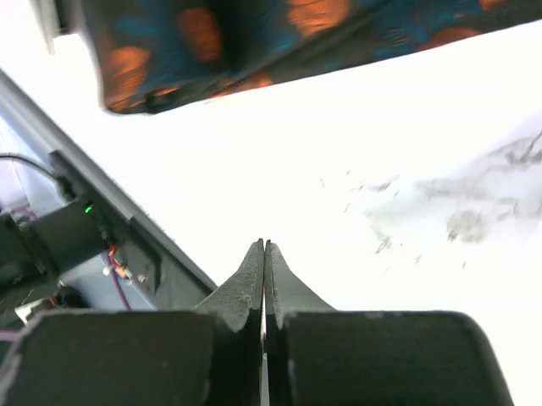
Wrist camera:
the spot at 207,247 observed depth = 24.8 cm.
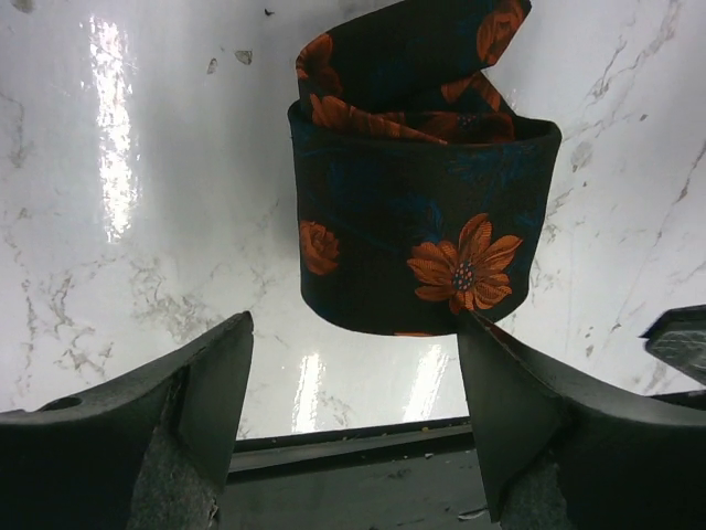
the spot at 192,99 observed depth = 15.1 cm.
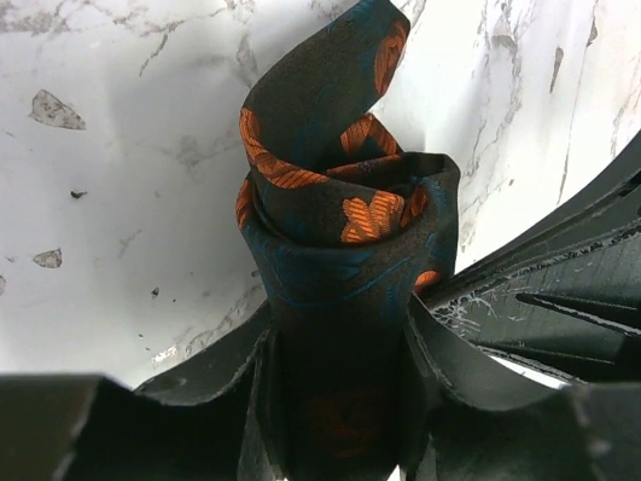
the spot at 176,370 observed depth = 8.3 cm.
